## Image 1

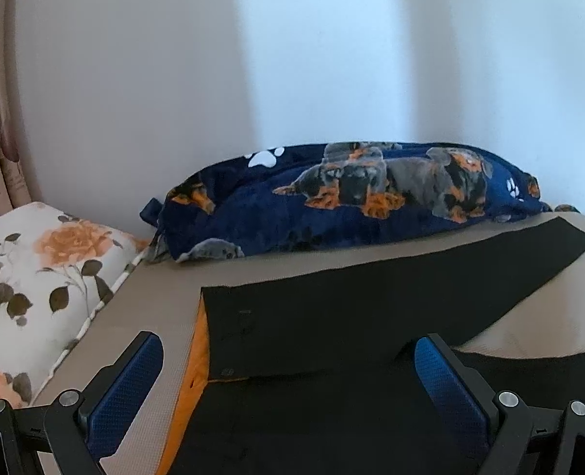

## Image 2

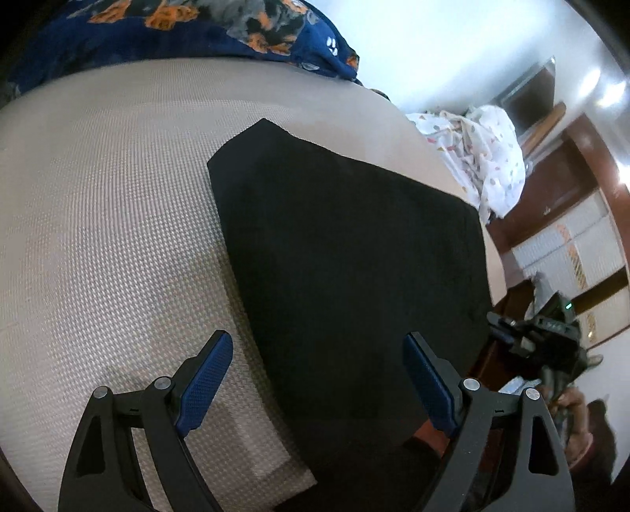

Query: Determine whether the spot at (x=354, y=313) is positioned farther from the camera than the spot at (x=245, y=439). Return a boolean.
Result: True
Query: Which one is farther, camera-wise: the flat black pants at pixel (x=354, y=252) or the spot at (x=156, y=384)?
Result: The flat black pants at pixel (x=354, y=252)
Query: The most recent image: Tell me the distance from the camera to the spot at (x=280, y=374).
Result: 0.131 meters
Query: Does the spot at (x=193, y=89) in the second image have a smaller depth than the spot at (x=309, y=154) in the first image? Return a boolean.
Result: True
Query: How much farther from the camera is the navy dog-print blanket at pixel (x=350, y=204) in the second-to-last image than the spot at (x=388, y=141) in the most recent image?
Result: 0.137 meters
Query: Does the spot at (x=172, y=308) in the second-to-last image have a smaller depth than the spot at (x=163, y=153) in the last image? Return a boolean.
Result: False
